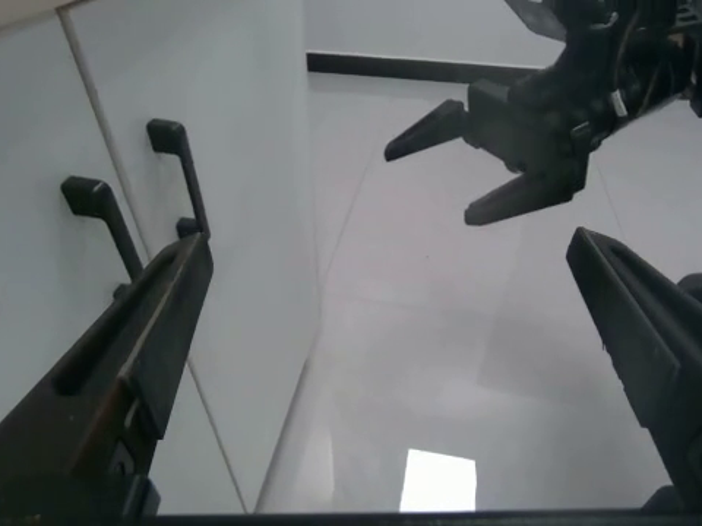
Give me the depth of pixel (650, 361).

Pixel (650, 361) lies at roughly 86 millimetres from the camera.

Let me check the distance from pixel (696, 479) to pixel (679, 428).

The distance separating pixel (696, 479) and pixel (679, 428) is roughly 8 millimetres.

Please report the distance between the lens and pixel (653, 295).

In this image, the depth of pixel (653, 295) is roughly 93 millimetres.

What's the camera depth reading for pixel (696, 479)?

Pixel (696, 479) lies at roughly 75 millimetres from the camera.

